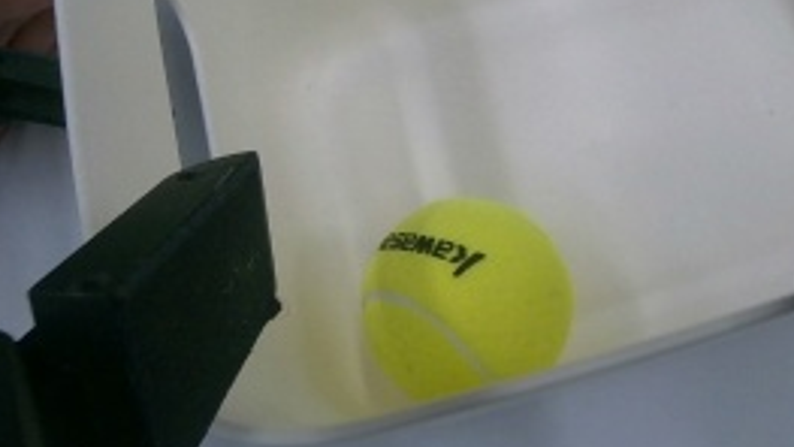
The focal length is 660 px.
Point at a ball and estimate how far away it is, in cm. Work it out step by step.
Position in the image: (463, 297)
Edge pixels: (364, 321), (565, 266)
Size in the image = sqrt((565 - 364)^2 + (321 - 266)^2) = 208 px
Physical size ≈ 6.0 cm
Distance from the camera = focal length * physical size / size in the image = 660 * 6.0 / 208 = 19.0 cm
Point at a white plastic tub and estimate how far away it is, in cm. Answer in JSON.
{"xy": [638, 19], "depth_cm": 28.8}
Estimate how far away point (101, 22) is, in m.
0.142
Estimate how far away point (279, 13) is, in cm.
24.4
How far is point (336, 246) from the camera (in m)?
0.257
